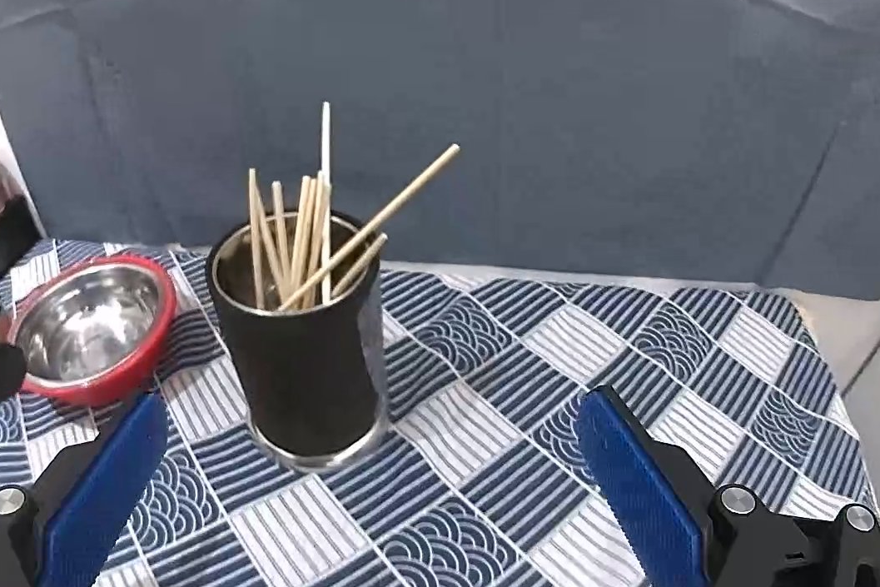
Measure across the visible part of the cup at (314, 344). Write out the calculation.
Actual size ≈ 9.9 cm
Edge pixels: (229, 350), (382, 340)
Apparent size = √((382 - 229)² + (350 - 340)²) = 153 px
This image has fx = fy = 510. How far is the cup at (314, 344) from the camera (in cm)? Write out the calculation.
Distance = focal length × actual size / apparent size = 510 × 9.9 / 153 = 33.0 cm
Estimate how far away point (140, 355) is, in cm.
38.4
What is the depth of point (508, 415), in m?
0.393
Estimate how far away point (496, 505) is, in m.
0.330
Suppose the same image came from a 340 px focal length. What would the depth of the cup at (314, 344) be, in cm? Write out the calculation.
Distance = focal length × actual size / apparent size = 340 × 9.9 / 153 = 22.0 cm
